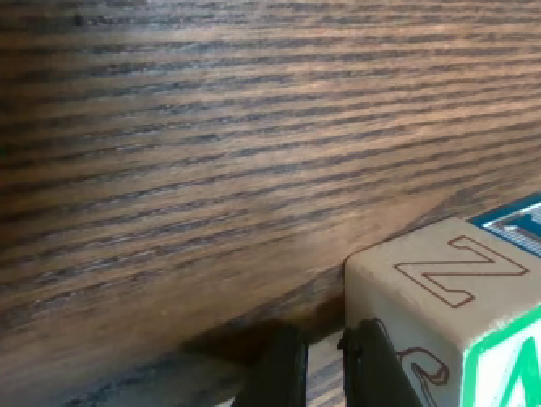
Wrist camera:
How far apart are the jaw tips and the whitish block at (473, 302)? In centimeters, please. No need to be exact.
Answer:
3
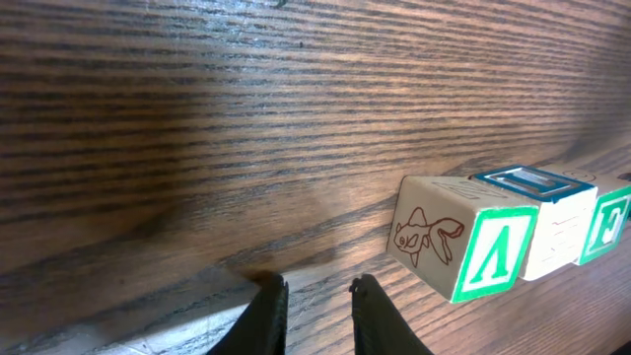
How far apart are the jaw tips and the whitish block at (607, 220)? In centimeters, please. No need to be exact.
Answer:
12
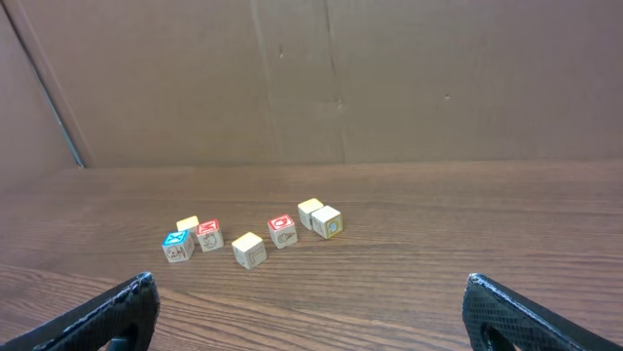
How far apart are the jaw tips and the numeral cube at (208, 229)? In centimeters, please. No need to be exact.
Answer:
38
